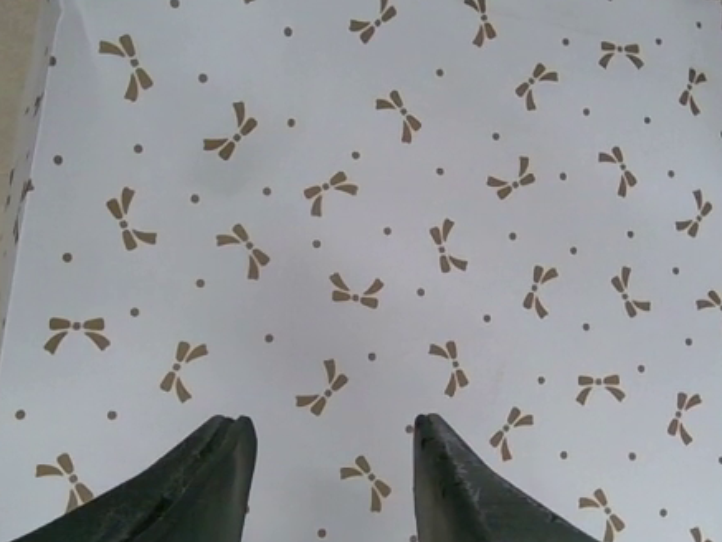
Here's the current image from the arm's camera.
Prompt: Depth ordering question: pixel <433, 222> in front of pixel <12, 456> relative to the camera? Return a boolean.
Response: False

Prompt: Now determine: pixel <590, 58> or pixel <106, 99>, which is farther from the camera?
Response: Pixel <590, 58>

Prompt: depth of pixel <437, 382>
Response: About 22.9cm

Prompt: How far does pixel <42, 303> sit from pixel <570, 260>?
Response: About 16.8cm

